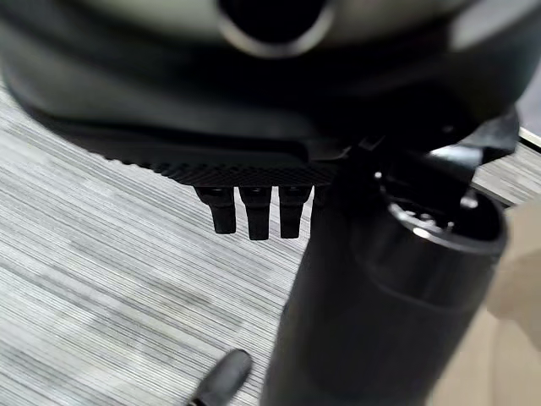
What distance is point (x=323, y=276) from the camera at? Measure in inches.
Somewhere near 2.8 in.
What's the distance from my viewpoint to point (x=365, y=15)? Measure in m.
0.039 m.
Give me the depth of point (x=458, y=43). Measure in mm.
42 mm.
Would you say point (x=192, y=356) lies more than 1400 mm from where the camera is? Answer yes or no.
no
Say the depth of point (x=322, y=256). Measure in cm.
The camera is 7.1 cm from point (x=322, y=256).
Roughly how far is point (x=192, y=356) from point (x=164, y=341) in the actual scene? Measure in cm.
It comes to 7.3 cm.
